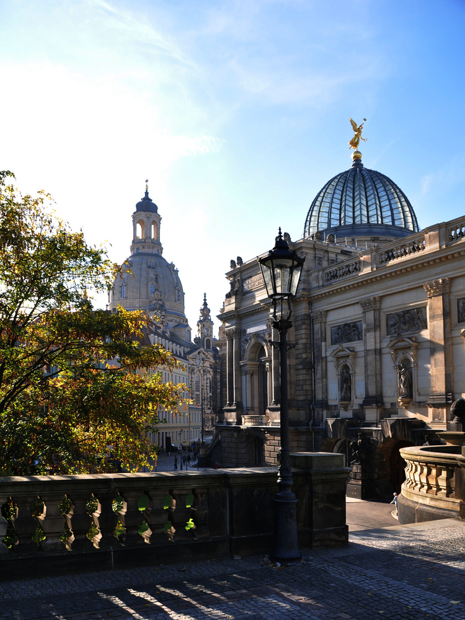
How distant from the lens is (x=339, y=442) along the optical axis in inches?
1414

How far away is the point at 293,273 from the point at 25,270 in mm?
7084

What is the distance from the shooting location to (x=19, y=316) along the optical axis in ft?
46.9

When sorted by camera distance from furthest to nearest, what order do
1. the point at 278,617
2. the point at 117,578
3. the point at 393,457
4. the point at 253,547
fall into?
1. the point at 393,457
2. the point at 253,547
3. the point at 117,578
4. the point at 278,617

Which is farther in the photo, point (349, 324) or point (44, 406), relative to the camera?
point (349, 324)

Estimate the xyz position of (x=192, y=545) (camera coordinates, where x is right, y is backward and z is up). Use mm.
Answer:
(-573, -8109, -3379)

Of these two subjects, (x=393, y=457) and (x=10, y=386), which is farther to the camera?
(x=393, y=457)

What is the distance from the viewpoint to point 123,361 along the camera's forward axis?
15.1 meters

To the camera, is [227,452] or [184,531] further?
[227,452]

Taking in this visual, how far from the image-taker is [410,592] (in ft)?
22.5

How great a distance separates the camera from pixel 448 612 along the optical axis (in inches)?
244

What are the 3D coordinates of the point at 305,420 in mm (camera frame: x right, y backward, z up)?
(5070, -39062, -7636)

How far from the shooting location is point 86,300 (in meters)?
14.6

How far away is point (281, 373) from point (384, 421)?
21874 millimetres

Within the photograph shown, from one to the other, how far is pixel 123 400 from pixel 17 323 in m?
3.22

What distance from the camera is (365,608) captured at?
6.34 meters

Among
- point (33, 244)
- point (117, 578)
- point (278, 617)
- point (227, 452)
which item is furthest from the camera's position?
point (227, 452)

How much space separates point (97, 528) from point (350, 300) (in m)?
29.9

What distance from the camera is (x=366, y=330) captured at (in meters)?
34.0

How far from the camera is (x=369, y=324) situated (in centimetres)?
3381

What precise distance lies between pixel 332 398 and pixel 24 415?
26096 millimetres

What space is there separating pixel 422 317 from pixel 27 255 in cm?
2249

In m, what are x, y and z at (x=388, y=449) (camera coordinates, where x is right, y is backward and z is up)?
(8.47, -30.77, -7.56)
